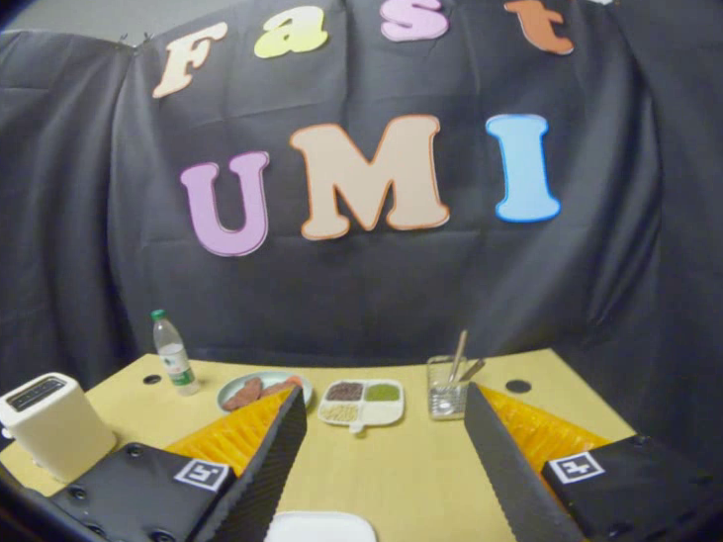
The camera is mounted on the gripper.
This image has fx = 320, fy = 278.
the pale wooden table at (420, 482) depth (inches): 14.8
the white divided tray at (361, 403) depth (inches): 22.7
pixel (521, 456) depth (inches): 2.8
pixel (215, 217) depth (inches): 31.0
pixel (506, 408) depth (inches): 4.3
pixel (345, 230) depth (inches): 29.1
